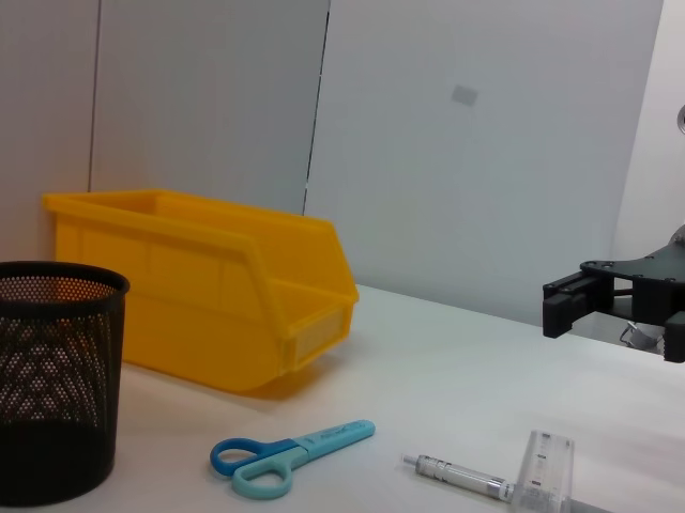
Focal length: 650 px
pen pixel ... column 460, row 472
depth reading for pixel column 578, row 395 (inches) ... 22.4
